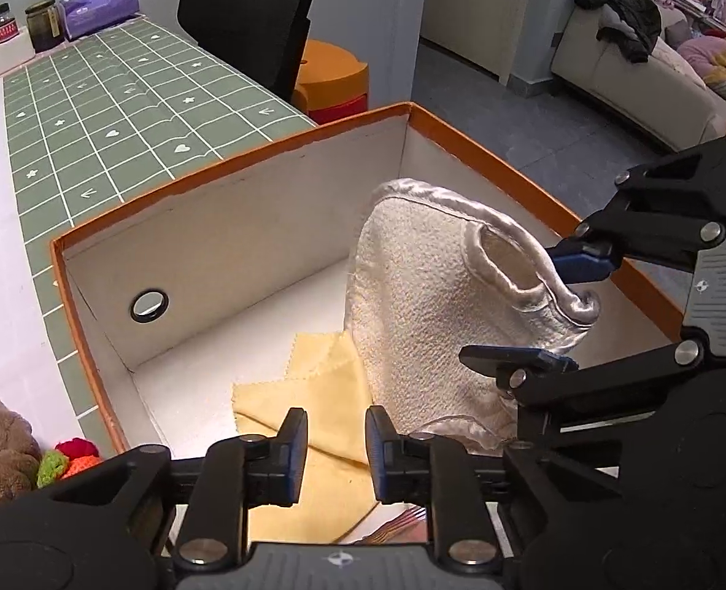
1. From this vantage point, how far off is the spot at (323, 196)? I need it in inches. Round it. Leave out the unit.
10
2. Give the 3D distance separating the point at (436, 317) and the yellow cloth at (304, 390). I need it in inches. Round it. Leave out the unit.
4
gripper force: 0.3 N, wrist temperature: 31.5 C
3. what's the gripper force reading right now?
the gripper force is 0.3 N.
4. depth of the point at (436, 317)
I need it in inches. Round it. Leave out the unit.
8
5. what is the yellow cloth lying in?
it's lying in the white box with the orange rim.
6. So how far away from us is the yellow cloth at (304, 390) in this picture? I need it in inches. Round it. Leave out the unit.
10
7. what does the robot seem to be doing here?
handling cloth items in a box
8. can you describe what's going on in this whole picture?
a black robot gripper is in front of an open white box with orange edges, and another gripper on the right is by a cream cloth item with shiny trim. there's a yellow cloth in the box too. behind it are a green checked tablecloth, an orange stool and a light-coloured sofa.
